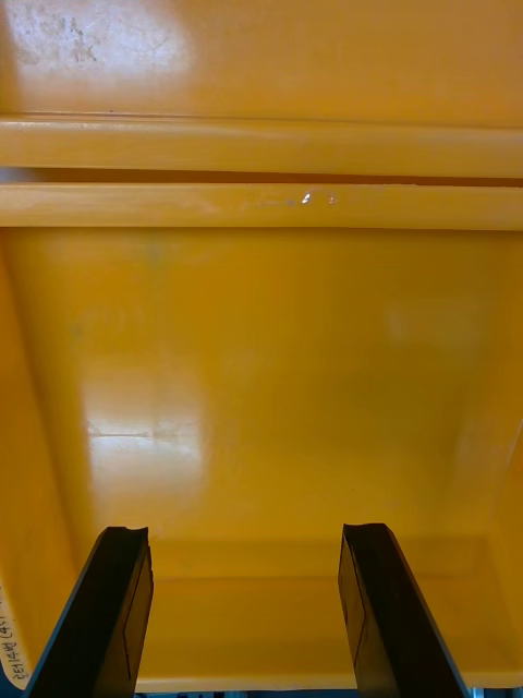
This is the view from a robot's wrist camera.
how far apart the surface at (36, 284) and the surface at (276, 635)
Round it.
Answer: The surface at (276, 635) lies at a distance from the surface at (36, 284) of about 27 centimetres.
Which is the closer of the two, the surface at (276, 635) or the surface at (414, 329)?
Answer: The surface at (276, 635) and the surface at (414, 329) differ in depth, and the closer of them is the surface at (414, 329).
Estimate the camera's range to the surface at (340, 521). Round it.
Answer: Relative to the camera, the surface at (340, 521) sits at a depth of 30 centimetres.
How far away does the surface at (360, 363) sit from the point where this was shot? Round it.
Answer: In camera coordinates, the surface at (360, 363) has a depth of 25 centimetres.
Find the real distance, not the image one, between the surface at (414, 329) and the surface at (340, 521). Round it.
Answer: The distance of the surface at (414, 329) from the surface at (340, 521) is about 15 centimetres.
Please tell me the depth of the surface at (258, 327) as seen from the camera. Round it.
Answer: The distance between the lens and the surface at (258, 327) is 24 centimetres.
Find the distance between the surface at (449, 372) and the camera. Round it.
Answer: The distance between the camera and the surface at (449, 372) comes out to 25 centimetres.
